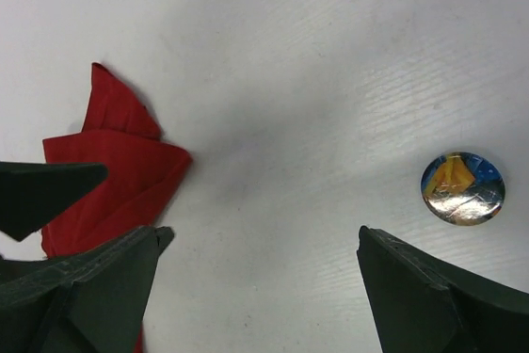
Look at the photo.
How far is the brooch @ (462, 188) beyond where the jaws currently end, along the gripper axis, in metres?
0.044 metres

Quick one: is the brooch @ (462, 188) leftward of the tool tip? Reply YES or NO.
NO

